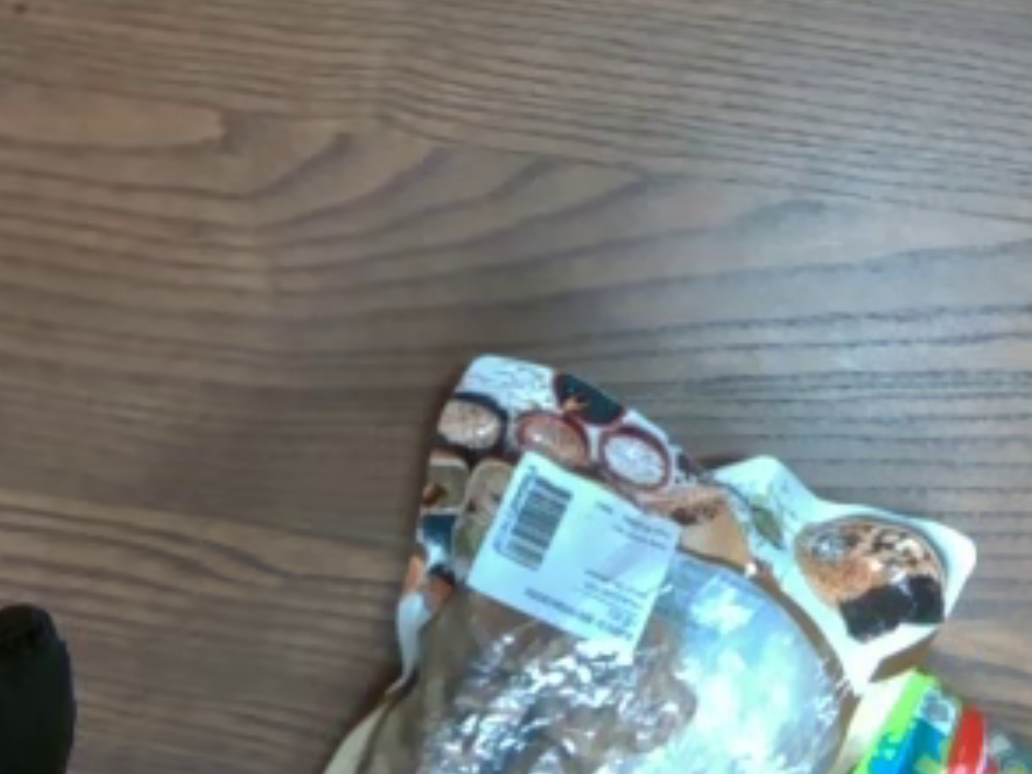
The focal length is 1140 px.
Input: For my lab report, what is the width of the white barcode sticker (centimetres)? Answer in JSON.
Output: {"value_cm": 4.6}
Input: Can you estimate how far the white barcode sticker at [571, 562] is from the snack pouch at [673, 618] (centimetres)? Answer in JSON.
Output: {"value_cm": 3.1}
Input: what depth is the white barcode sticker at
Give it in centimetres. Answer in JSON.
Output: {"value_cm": 30.5}
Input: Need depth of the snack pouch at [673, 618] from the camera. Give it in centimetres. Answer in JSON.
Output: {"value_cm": 30.3}
